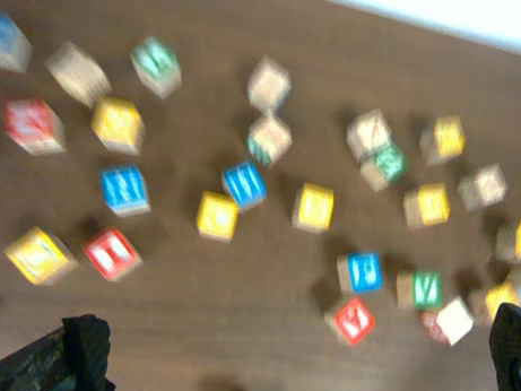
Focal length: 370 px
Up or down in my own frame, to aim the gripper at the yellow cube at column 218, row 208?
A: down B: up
A

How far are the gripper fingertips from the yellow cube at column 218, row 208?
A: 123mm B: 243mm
B

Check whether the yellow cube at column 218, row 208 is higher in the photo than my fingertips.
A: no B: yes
B

